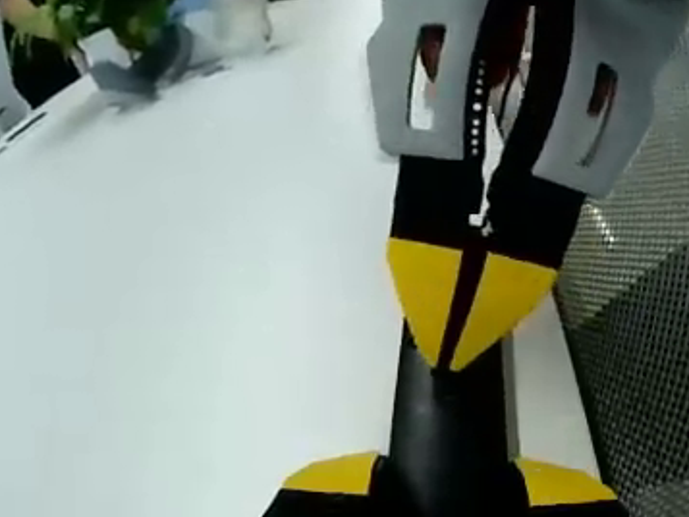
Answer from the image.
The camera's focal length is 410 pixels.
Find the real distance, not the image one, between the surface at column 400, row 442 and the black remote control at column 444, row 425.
1.5 cm
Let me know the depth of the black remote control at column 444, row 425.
11.8 cm
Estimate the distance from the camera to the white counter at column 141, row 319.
20.4 cm
